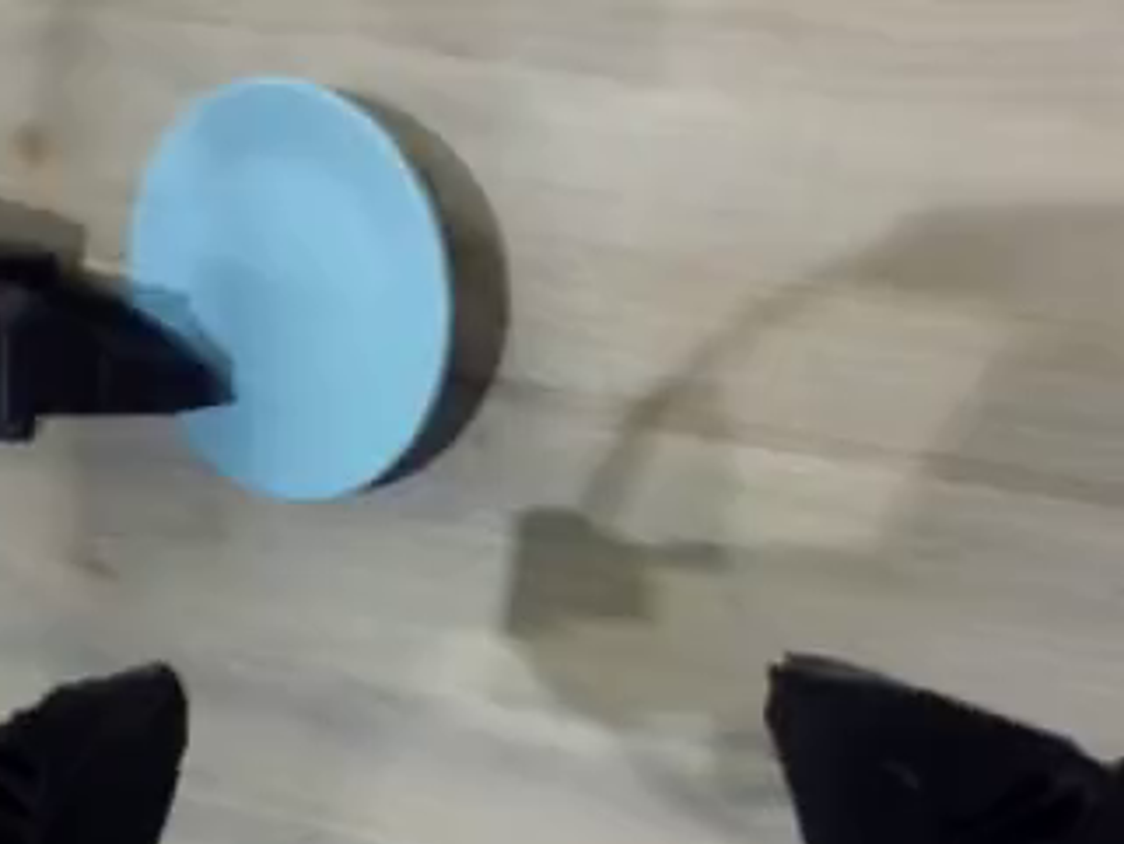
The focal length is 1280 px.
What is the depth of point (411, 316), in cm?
35.2
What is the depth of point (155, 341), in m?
0.354
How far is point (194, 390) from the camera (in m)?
0.362
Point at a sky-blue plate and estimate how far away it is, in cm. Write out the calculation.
Pixel: (288, 239)
Opposite edges: (227, 90), (370, 485)
Size in the image = sqrt((370 - 227)^2 + (485 - 90)^2) = 420 px
Real size: about 11.6 cm
Depth = focal length * real size / size in the image = 1280 * 11.6 / 420 = 35.4 cm
